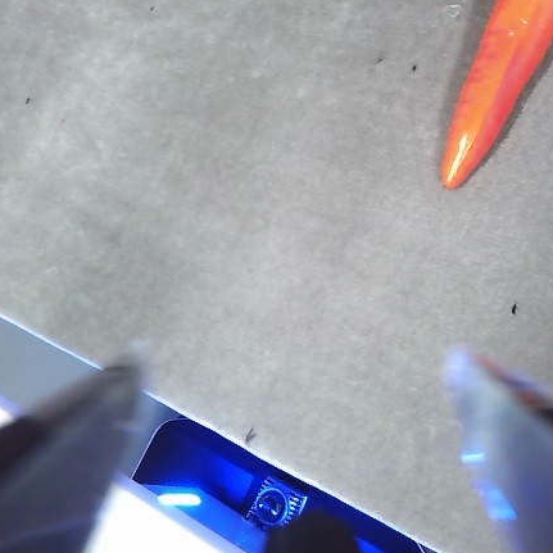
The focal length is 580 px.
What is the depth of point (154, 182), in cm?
39.8
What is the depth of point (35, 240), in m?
0.411
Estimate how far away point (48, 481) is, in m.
0.087
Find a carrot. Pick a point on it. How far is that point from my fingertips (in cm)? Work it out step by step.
Where the fingertips would meet: pixel (302, 362), depth ≈ 13.4 cm
Carrot: pixel (533, 1), depth ≈ 32.3 cm
Ahead = object depth − fingertip depth = 32.3 − 13.4 = 18.9 cm
Right of the fingertips ≈ 12.8 cm
Down from the fingertips ≈ -16.4 cm
Total distance = √(ahead² + right² + down²) = √(18.9² + 12.8² + (-16.4)²) = 28.1 cm
